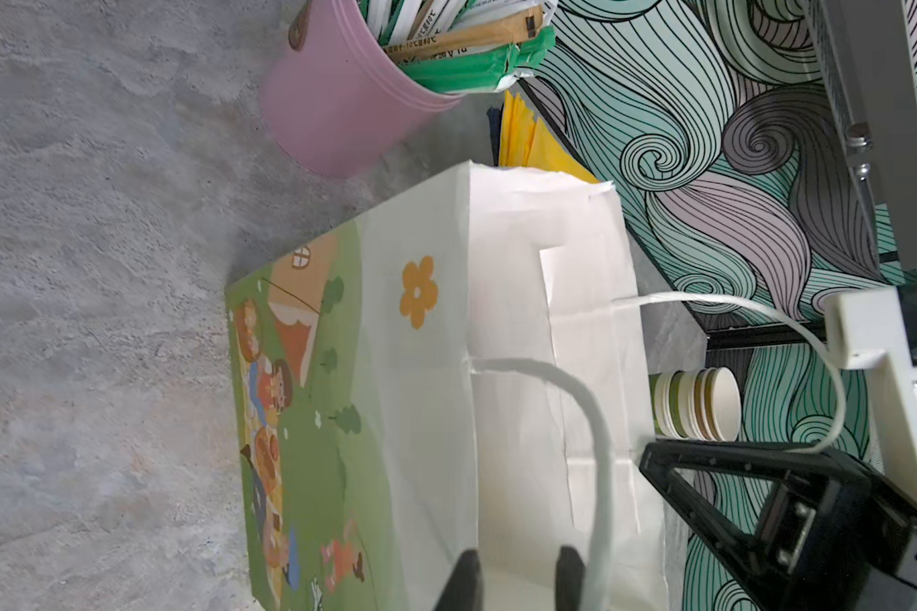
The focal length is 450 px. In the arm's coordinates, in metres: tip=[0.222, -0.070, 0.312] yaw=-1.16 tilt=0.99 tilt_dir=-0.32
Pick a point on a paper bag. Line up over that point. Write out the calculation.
Paper bag: at (352, 414)
Going straight down, the gripper lands at: (187, 462)
Offset right in the image ~ 0.021 m
Offset up in the image ~ 0.030 m
Image right, in the arm's axes = (cos(yaw), sin(yaw)) = (cos(-1.16), sin(-1.16)) = (0.399, -0.917)
Image up, in the arm's axes = (-sin(yaw), cos(yaw)) = (0.917, 0.399)
Move = offset right * image right + offset up * image up = 0.021 * (0.399, -0.917) + 0.030 * (0.917, 0.399) = (0.036, -0.007) m
Target = tip + move = (0.222, -0.070) + (0.036, -0.007) = (0.258, -0.077) m
Length of the move = sqrt(0.036**2 + (-0.007)**2) = 0.037 m
Lined up before moving (within 0.02 m)? 0.037 >= 0.02, so no
